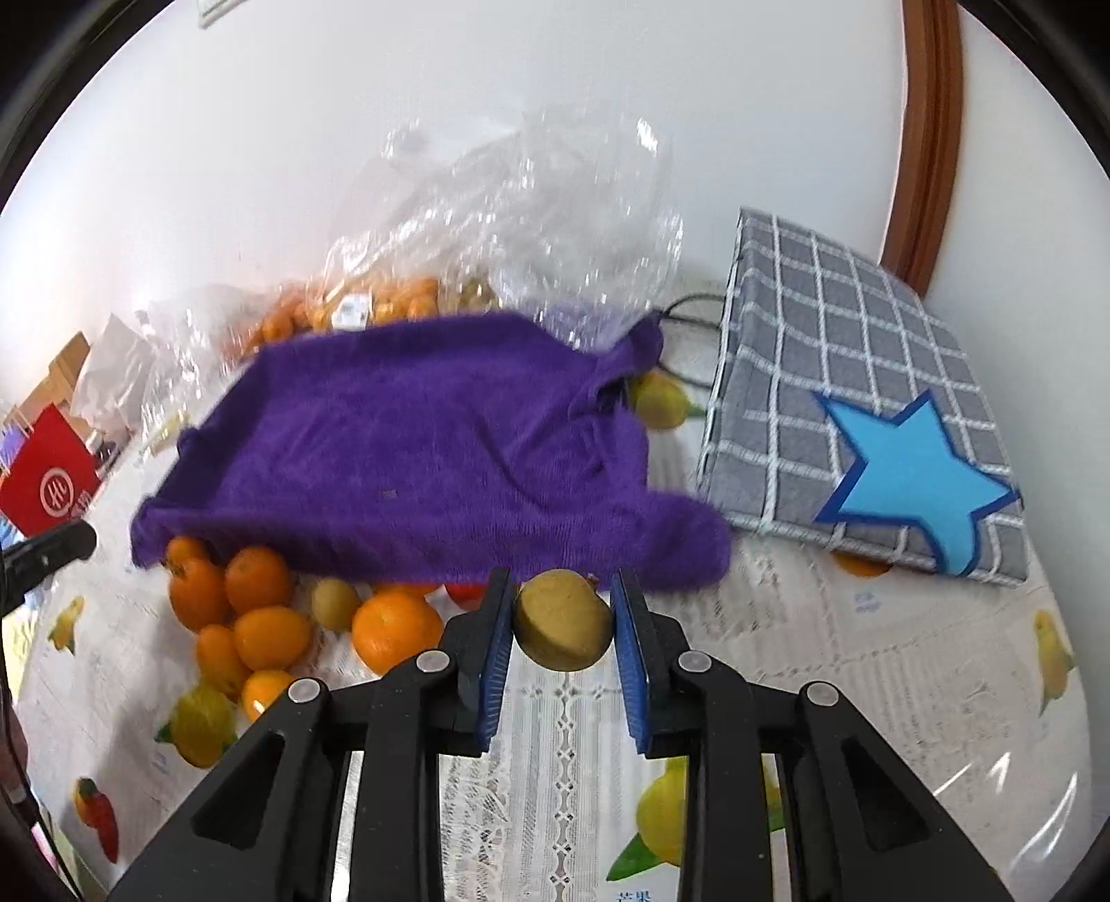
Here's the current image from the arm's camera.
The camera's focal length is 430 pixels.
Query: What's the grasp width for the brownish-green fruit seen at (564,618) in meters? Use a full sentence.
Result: Measured across, the brownish-green fruit seen at (564,618) comes to 0.023 meters.
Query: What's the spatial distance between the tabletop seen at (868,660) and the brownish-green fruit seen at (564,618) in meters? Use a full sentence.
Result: The real-world distance between the tabletop seen at (868,660) and the brownish-green fruit seen at (564,618) is approximately 0.160 meters.
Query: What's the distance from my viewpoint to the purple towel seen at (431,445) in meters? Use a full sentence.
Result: The z-distance from the camera to the purple towel seen at (431,445) is 0.258 meters.
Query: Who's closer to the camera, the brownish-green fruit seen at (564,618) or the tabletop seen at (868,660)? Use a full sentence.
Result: Of the brownish-green fruit seen at (564,618) and the tabletop seen at (868,660), the lower depth value goes to the brownish-green fruit.
